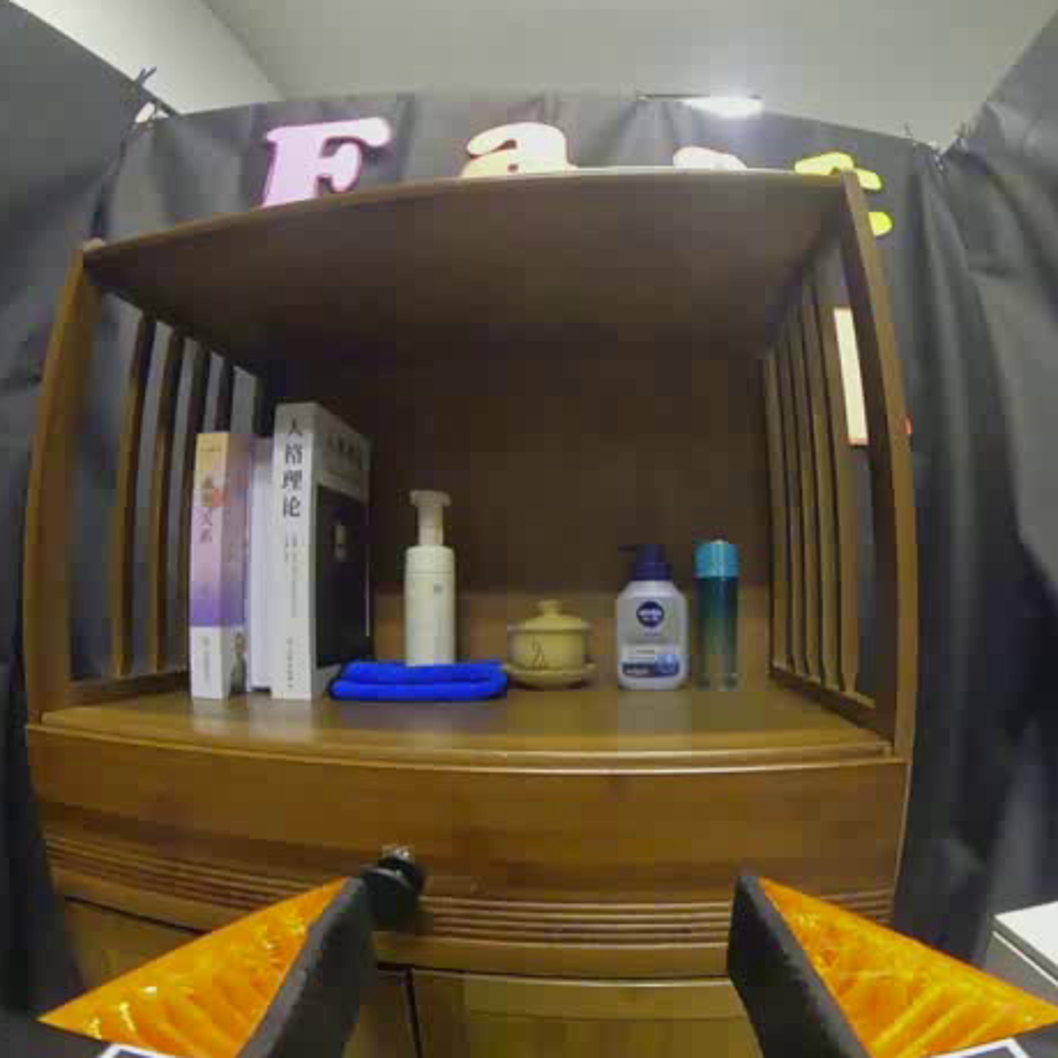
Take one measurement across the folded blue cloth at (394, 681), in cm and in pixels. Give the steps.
Physical span ≈ 14.3 cm
Edges: (330, 683), (505, 680)
Span in pixels = sqrt((505 - 330)^2 + (683 - 680)^2) = 175 px
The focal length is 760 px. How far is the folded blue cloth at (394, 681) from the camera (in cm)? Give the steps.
Depth = focal length * physical span / span in pixels = 760 * 14.3 / 175 = 62.1 cm
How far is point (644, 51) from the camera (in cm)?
214.6
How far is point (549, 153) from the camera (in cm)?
130.0
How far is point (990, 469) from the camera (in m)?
1.131
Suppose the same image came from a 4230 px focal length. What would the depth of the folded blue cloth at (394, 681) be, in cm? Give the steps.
Depth = focal length * physical span / span in pixels = 4230 * 14.3 / 175 = 345.7 cm
